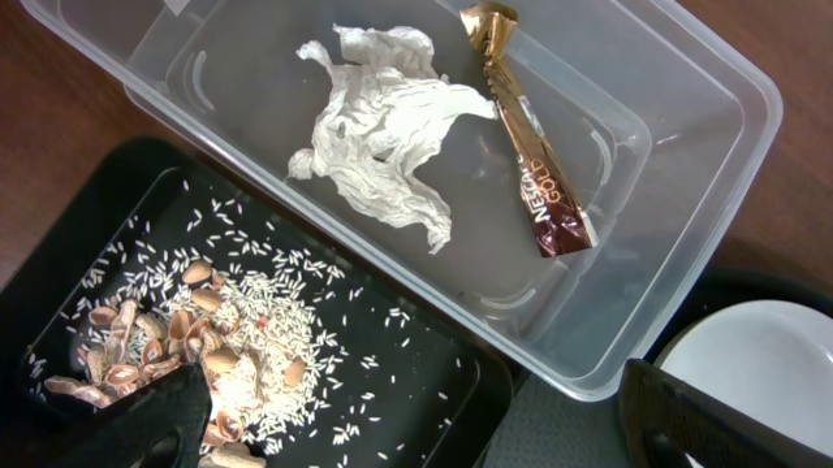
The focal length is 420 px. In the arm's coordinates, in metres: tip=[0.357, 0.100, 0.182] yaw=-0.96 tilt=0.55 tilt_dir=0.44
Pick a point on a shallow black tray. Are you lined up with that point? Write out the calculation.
Shallow black tray: at (134, 190)
Where the gripper would land: (386, 310)
Error right in the image: about -0.160 m
Error up in the image: about 0.075 m
Image right, in the arm's axes = (cos(yaw), sin(yaw)) = (cos(-0.96), sin(-0.96)) = (0.574, -0.819)
Image up, in the arm's axes = (-sin(yaw), cos(yaw)) = (0.819, 0.574)
Move = error right * image right + error up * image up = -0.160 * (0.574, -0.819) + 0.075 * (0.819, 0.574) = (-0.030, 0.174) m
Target = tip + move = (0.357, 0.100) + (-0.030, 0.174) = (0.327, 0.274) m
Distance to move = sqrt((-0.030)^2 + 0.174^2) = 0.177 m
Lined up (within 0.02 m)? 0.177 >= 0.02, so no
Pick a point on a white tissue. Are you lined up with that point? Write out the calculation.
White tissue: at (395, 108)
Where the gripper would land: (386, 310)
Error right in the image: about 0.001 m
Error up in the image: about 0.119 m
Image right, in the arm's axes = (cos(yaw), sin(yaw)) = (cos(-0.96), sin(-0.96)) = (0.574, -0.819)
Image up, in the arm's axes = (-sin(yaw), cos(yaw)) = (0.819, 0.574)
Move = error right * image right + error up * image up = 0.001 * (0.574, -0.819) + 0.119 * (0.819, 0.574) = (0.098, 0.067) m
Target = tip + move = (0.357, 0.100) + (0.098, 0.067) = (0.455, 0.167) m
Distance to move = sqrt(0.098^2 + 0.067^2) = 0.119 m
Lined up (within 0.02 m)? 0.119 >= 0.02, so no
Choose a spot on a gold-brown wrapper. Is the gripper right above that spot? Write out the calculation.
Gold-brown wrapper: at (562, 228)
Where the gripper would land: (386, 310)
Error right in the image: about 0.111 m
Error up in the image: about 0.054 m
Image right, in the arm's axes = (cos(yaw), sin(yaw)) = (cos(-0.96), sin(-0.96)) = (0.574, -0.819)
Image up, in the arm's axes = (-sin(yaw), cos(yaw)) = (0.819, 0.574)
Move = error right * image right + error up * image up = 0.111 * (0.574, -0.819) + 0.054 * (0.819, 0.574) = (0.108, -0.060) m
Target = tip + move = (0.357, 0.100) + (0.108, -0.060) = (0.465, 0.040) m
Distance to move = sqrt(0.108^2 + (-0.060)^2) = 0.124 m
Lined up (within 0.02 m)? 0.124 >= 0.02, so no
